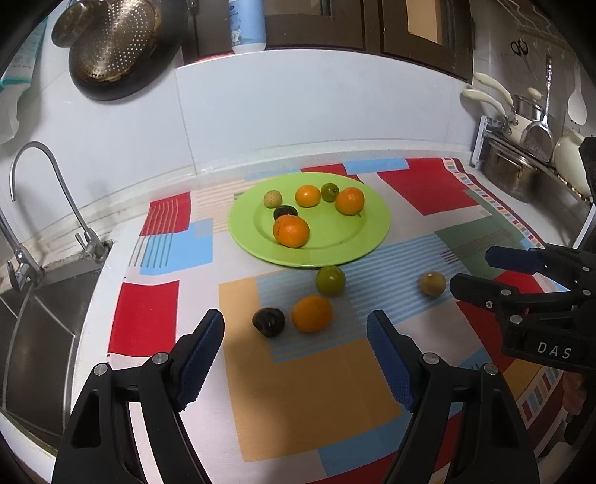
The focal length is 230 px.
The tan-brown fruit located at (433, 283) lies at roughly 19.7 cm from the camera.
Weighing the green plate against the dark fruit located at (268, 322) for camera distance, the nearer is the dark fruit.
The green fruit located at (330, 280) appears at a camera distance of 21.0 cm.
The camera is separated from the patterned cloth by 15.5 cm.
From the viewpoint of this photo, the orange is 18.0 cm away.
